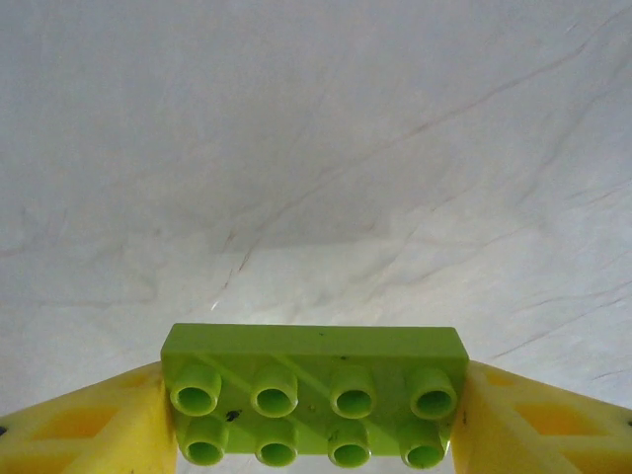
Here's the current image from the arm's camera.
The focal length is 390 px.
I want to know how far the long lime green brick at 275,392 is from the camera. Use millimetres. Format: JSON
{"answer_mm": 83}
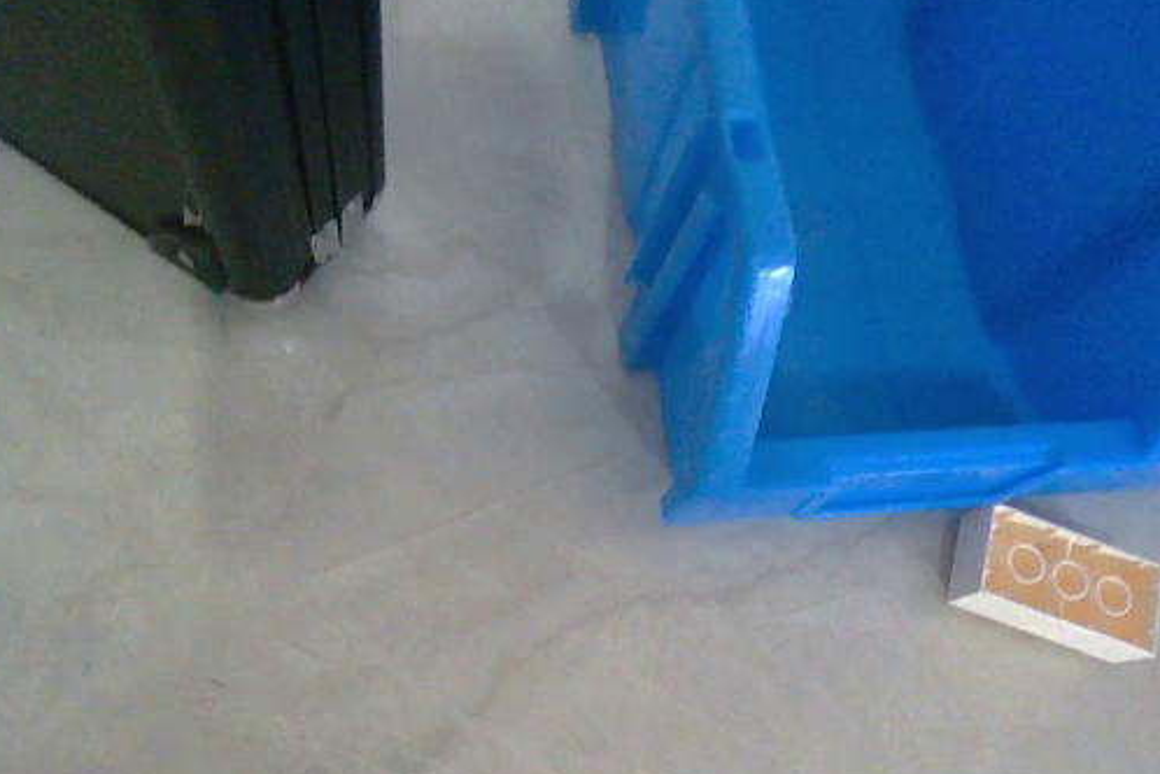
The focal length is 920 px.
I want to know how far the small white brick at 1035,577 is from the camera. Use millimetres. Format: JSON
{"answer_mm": 291}
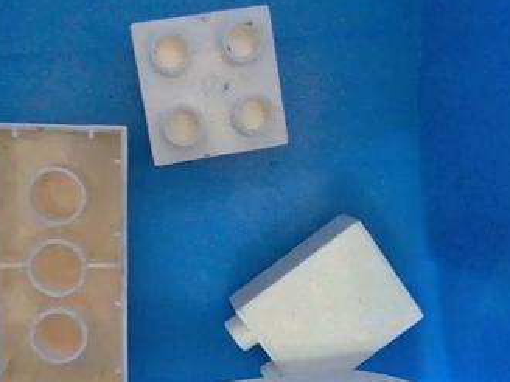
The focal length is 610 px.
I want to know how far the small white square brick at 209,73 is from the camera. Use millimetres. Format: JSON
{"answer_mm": 136}
